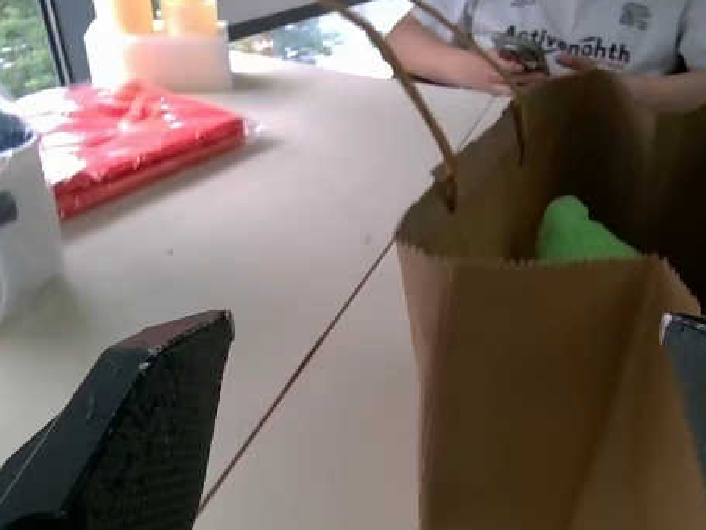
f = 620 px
[request] Quick one: depth of the surface at column 455, row 222?
[a] 11 centimetres
[b] 27 centimetres
[c] 43 centimetres
[d] 18 centimetres
[reply] d
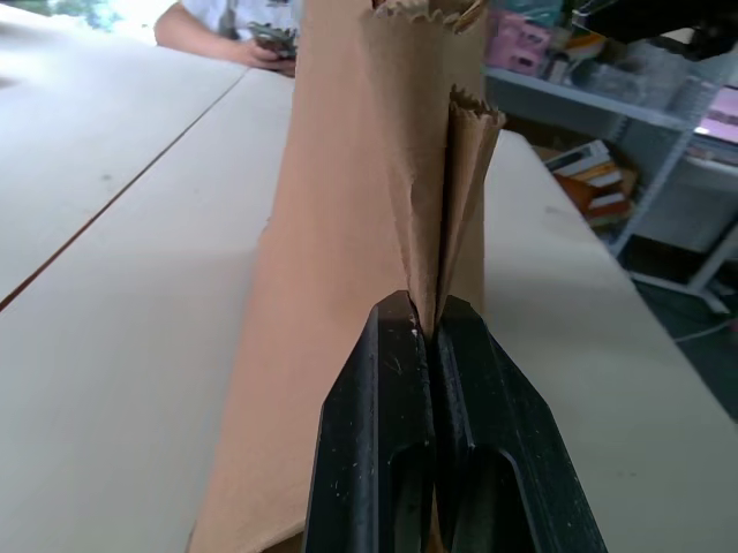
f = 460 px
[request] Quick one: depth of the surface at column 469, row 191?
[a] 1 centimetre
[b] 7 centimetres
[c] 4 centimetres
[d] 2 centimetres
[reply] b
